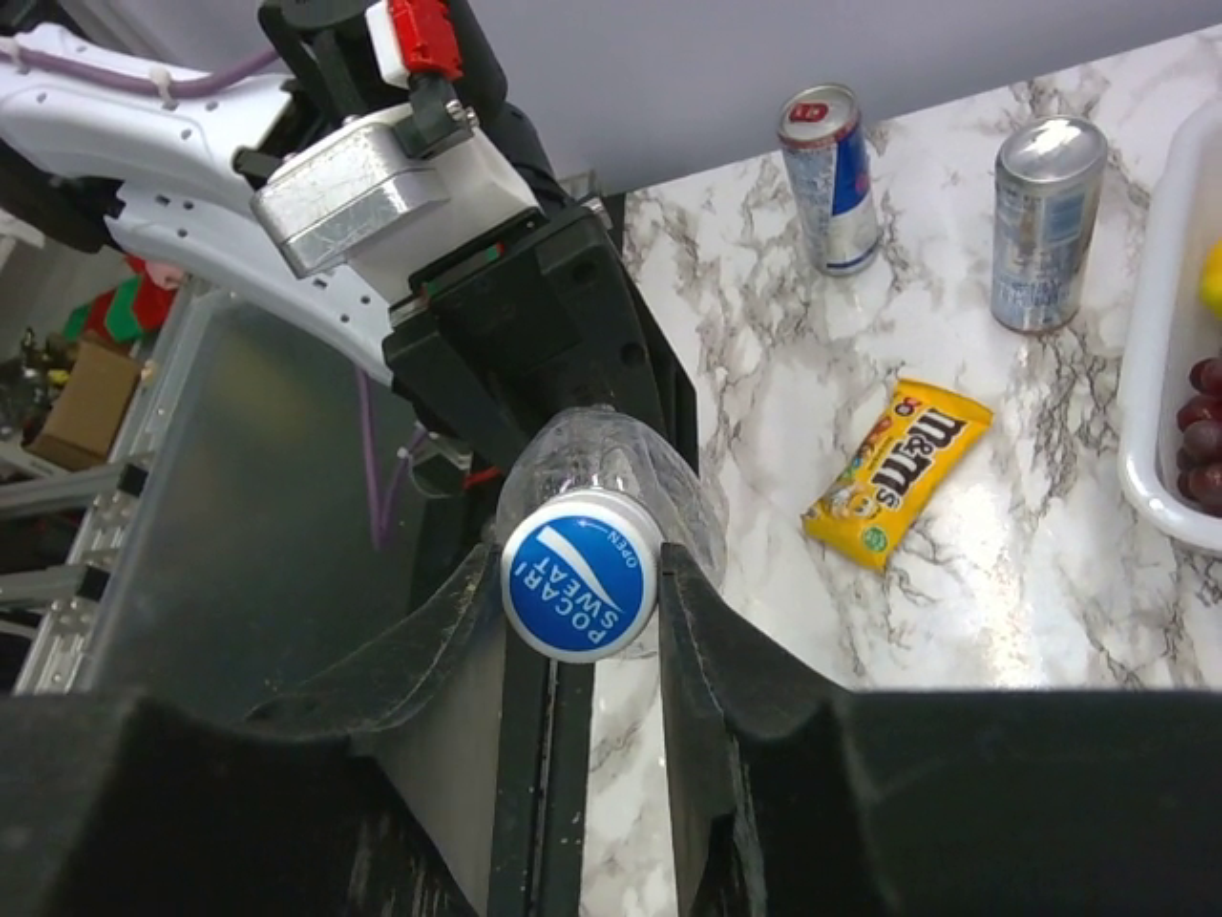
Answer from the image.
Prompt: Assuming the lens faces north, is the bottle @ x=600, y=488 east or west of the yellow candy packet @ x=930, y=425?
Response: west

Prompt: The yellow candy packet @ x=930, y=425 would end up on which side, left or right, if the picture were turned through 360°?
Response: right

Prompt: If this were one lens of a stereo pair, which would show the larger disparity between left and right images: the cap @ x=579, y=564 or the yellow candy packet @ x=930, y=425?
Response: the cap

